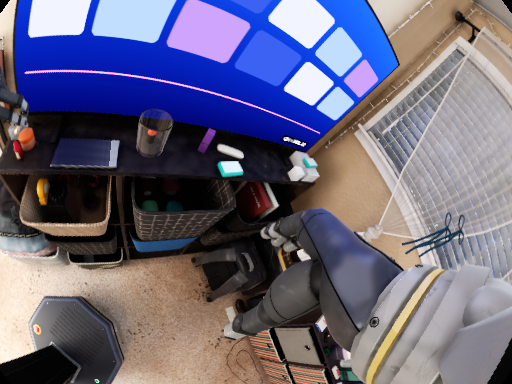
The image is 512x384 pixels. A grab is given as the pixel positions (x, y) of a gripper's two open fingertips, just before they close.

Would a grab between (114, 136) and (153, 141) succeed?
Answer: No

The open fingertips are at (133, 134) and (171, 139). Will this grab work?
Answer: Yes

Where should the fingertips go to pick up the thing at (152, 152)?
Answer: [[134, 133], [170, 140]]

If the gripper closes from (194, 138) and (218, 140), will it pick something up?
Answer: Yes

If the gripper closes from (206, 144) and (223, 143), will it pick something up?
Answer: No

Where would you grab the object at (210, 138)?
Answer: [[197, 137], [216, 142]]

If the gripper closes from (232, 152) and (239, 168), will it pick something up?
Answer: No

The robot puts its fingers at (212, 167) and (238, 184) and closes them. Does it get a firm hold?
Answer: No

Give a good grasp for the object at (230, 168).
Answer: [[216, 162], [240, 179]]

